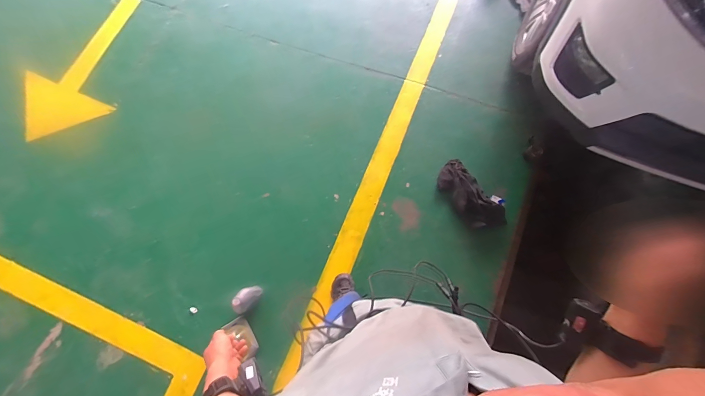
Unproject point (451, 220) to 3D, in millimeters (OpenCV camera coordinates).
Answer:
(498, 115, 1536)

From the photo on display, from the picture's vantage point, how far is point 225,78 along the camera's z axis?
5.808 feet

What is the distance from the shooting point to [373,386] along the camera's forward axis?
28.7cm

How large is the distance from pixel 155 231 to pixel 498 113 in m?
1.881

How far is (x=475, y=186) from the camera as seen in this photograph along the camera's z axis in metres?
1.521

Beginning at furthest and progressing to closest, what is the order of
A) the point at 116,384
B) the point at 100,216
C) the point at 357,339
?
1. the point at 100,216
2. the point at 116,384
3. the point at 357,339

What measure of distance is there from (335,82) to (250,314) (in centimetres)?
130.4

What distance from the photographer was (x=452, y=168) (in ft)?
5.190

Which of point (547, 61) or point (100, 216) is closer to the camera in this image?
point (547, 61)

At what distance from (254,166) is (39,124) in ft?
3.945

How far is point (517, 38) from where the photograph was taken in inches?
67.72

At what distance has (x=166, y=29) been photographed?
185.8cm

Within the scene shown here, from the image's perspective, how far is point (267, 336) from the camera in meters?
1.449

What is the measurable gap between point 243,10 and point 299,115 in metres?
0.782

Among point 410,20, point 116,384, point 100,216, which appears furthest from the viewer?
point 410,20

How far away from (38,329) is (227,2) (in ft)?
6.418

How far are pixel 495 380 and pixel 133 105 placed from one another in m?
2.091

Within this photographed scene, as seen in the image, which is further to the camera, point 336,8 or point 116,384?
point 336,8

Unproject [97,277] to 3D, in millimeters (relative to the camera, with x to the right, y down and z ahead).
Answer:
(-1232, 384, 1477)

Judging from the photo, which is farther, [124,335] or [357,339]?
[124,335]

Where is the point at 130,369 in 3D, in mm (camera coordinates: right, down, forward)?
(-1018, 786, 1400)

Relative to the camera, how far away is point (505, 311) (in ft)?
5.599

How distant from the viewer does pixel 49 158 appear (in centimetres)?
160.5
